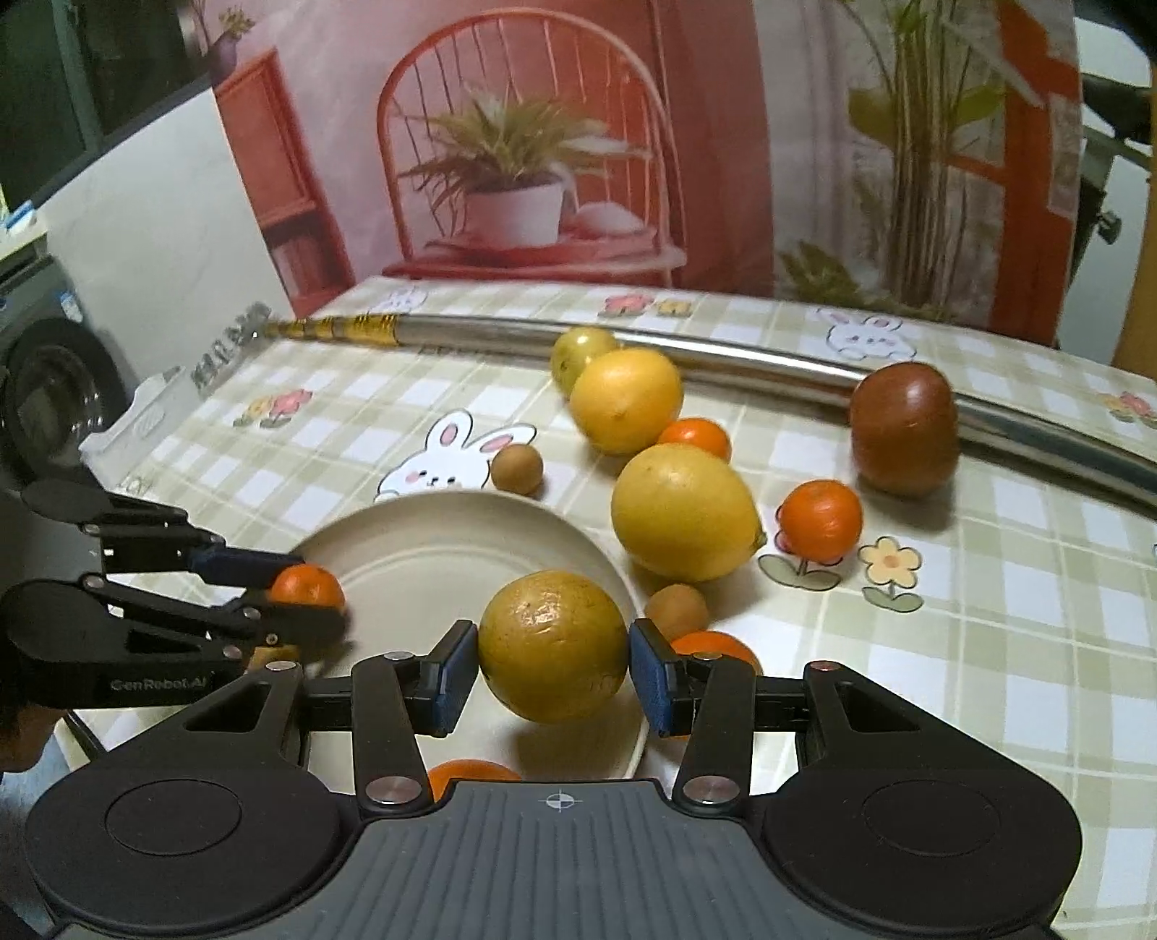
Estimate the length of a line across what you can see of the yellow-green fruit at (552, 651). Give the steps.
Real size ~ 4.1 cm
Edges: (552, 570), (552, 724)
Size in the image = 724 - 570 = 154 px
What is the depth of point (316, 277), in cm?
82.0
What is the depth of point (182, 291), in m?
1.102
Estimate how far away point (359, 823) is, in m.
0.052
